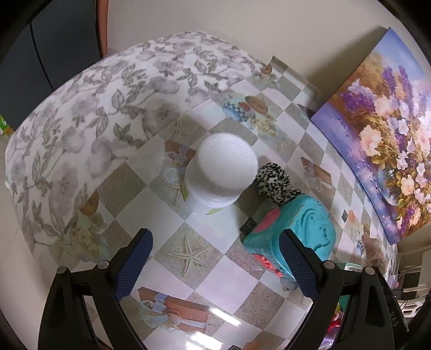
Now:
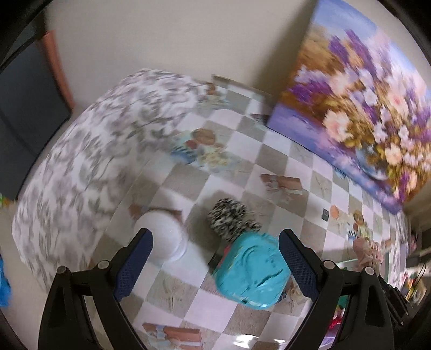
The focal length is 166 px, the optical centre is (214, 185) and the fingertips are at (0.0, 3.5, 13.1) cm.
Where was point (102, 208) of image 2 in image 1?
[130, 136]
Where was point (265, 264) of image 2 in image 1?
[319, 231]
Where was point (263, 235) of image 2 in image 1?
[317, 202]
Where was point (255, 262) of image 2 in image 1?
[312, 226]
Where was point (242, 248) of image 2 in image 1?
[303, 208]
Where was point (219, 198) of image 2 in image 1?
[267, 162]
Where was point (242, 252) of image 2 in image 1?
[302, 211]
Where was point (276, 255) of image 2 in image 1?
[327, 225]
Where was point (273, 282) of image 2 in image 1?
[322, 252]
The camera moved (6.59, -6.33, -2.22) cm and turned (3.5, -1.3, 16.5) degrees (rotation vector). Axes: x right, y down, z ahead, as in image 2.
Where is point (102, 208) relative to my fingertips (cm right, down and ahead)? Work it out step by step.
Same point in image 1: (130, 136)
Lens distortion: too large to triangulate
Depth by eye ≈ 24.2 cm
Right of the camera ≈ -19.9 cm
Down from the camera ≈ 4.2 cm
Offset = (right, down, depth) - fingertips = (-19.9, 4.2, 24.2) - (0.0, 3.5, 13.1) = (-19.9, 0.7, 11.1) cm
Between the fingers? no
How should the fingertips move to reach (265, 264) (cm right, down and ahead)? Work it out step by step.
Same point in image 1: (319, 231)
Lens distortion: too large to triangulate
Depth by eye ≈ 15.8 cm
Right of the camera ≈ 5.5 cm
Down from the camera ≈ 8.6 cm
Offset = (right, down, depth) - fingertips = (5.5, 8.6, 15.8) - (0.0, 3.5, 13.1) = (5.5, 5.1, 2.7) cm
Between the fingers? no
